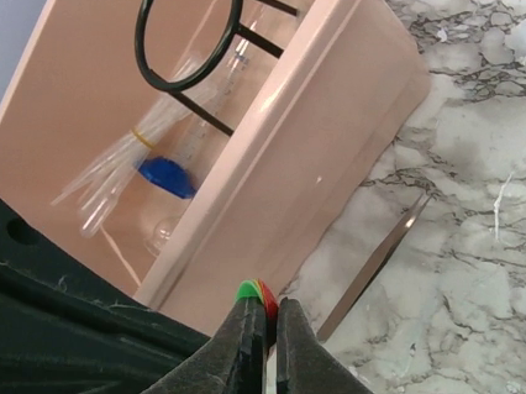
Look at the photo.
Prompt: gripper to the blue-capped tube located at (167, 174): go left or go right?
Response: left

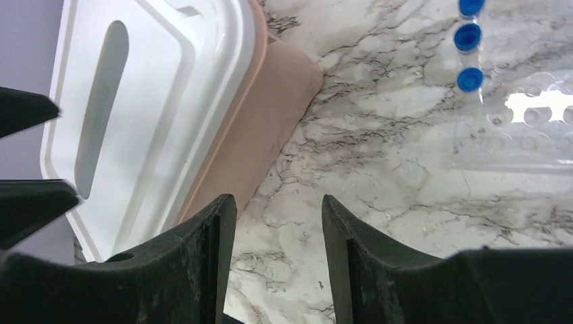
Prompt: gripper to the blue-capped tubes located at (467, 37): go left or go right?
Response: right

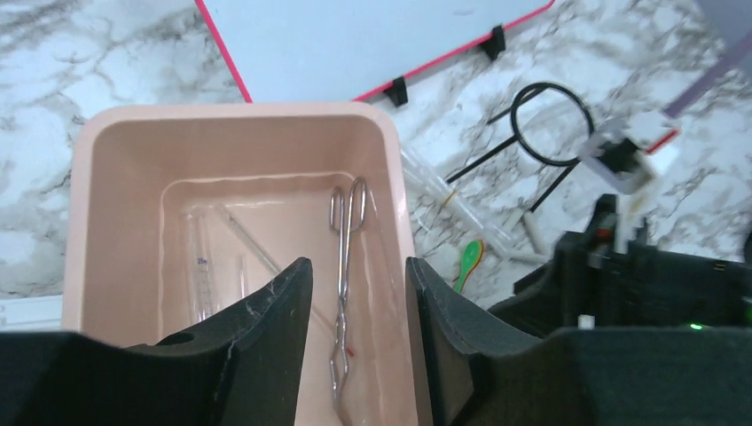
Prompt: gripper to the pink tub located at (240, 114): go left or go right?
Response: left

